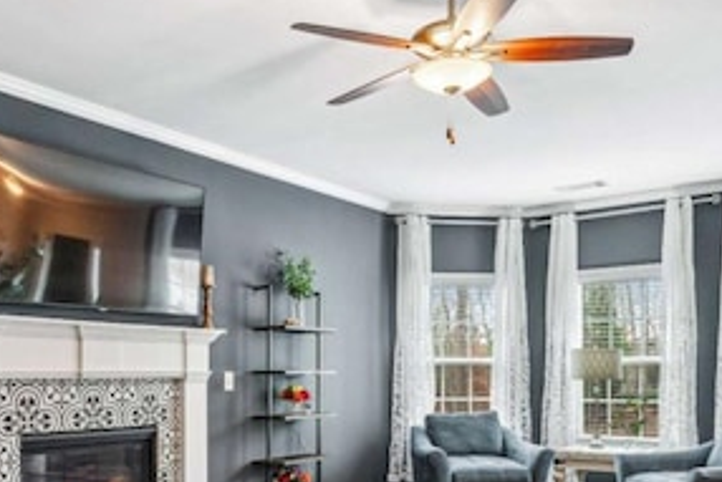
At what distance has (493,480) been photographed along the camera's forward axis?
5504 millimetres

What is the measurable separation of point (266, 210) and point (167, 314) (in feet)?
4.17

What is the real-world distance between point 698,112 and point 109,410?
381 cm

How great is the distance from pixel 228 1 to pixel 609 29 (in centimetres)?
164

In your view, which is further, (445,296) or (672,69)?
(445,296)

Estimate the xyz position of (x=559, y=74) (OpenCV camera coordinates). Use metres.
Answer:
(0.98, -0.80, 3.95)

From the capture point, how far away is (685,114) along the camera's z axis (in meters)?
4.58

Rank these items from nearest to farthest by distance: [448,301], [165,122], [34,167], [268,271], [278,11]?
[278,11]
[34,167]
[165,122]
[268,271]
[448,301]

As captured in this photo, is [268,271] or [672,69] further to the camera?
[268,271]

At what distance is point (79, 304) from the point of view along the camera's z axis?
4.06 meters

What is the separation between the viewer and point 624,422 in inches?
251

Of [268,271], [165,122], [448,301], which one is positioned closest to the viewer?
[165,122]

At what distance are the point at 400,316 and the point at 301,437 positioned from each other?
1.56 meters

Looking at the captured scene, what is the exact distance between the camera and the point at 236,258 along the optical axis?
5.27 meters

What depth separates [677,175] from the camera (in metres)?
5.94

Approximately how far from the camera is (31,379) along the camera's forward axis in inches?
150

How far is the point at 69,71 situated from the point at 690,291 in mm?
4788

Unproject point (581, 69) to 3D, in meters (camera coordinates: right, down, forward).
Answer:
(1.07, -0.81, 3.89)

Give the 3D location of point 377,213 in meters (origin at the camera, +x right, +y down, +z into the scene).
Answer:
(0.14, -0.21, 6.80)

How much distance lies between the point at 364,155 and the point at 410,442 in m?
2.55

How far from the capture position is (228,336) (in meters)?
5.12

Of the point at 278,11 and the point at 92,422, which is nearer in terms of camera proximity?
the point at 278,11

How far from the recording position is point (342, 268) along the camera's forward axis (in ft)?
20.6
